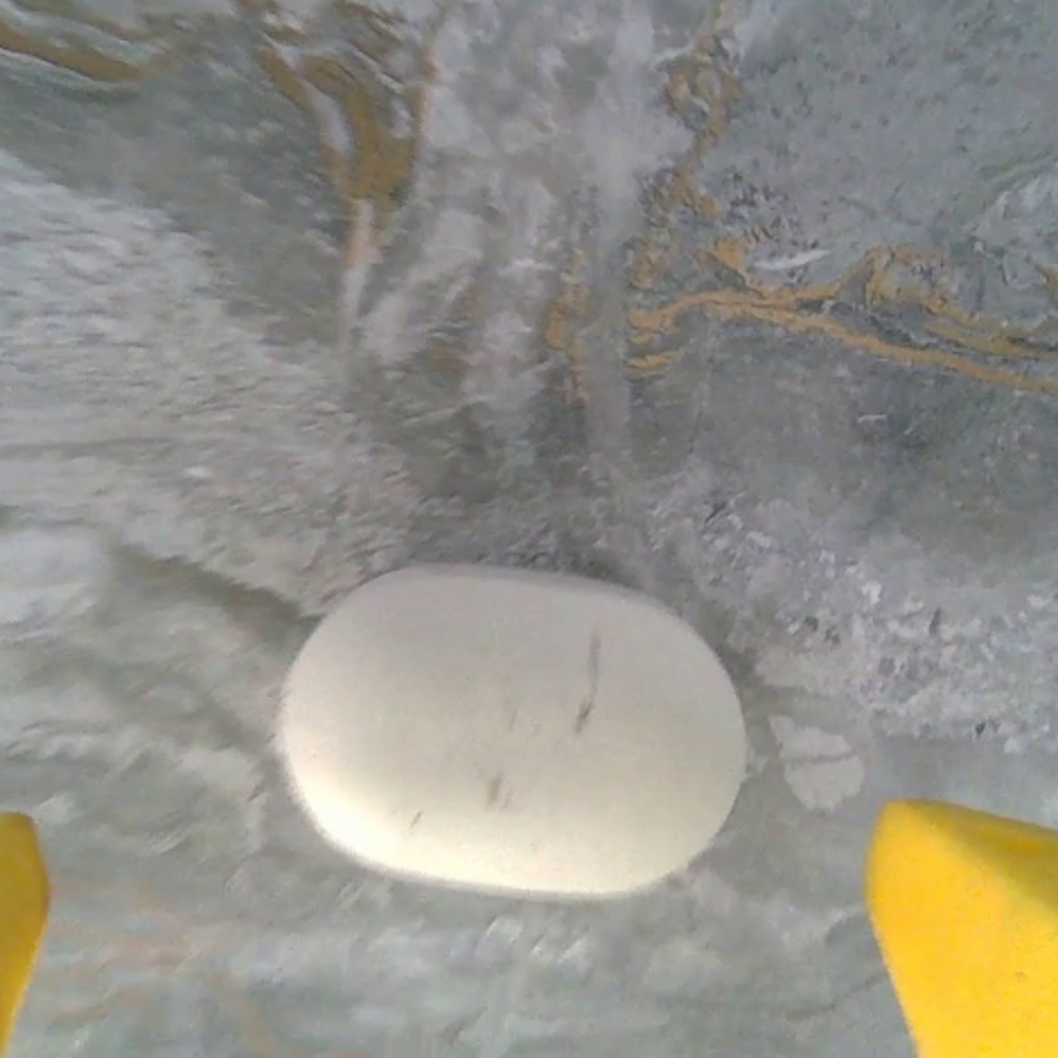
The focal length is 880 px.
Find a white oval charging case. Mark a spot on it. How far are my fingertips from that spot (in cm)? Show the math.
Where the fingertips would meet: at (457, 851), depth ≈ 9.3 cm
White oval charging case: at (513, 732), depth ≈ 10.9 cm
Ahead = object depth - fingertip depth = 10.9 - 9.3 = 1.6 cm
Right of the fingertips ≈ 0.7 cm
Down from the fingertips ≈ -0.9 cm
Distance = √(ahead² + right² + down²) = √(1.6² + 0.7² + (-0.9)²) = 2.0 cm
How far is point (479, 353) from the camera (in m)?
0.133
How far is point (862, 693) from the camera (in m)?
0.133
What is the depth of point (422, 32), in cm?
13.0
